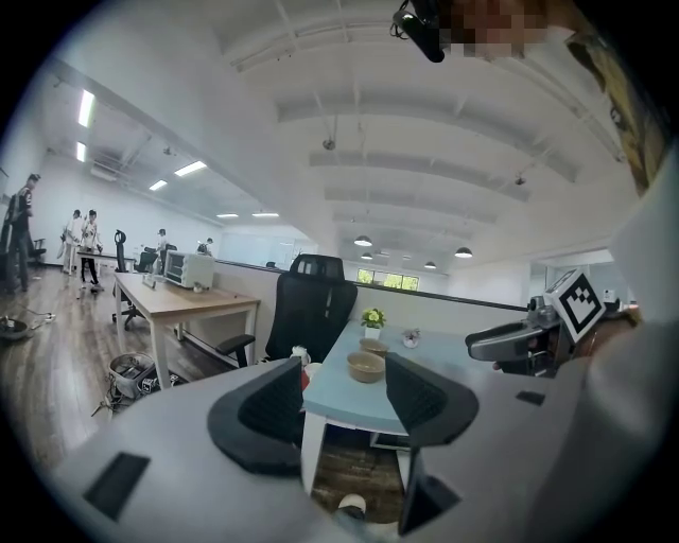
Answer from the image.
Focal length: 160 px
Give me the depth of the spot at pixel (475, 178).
In this image, the depth of the spot at pixel (475, 178) is roughly 2.49 m.
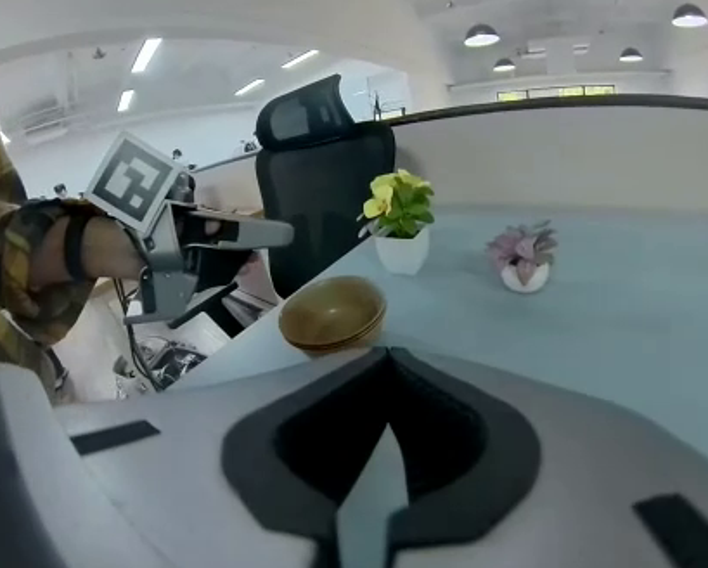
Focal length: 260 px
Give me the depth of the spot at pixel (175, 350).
In this image, the depth of the spot at pixel (175, 350) is roughly 1.40 m.
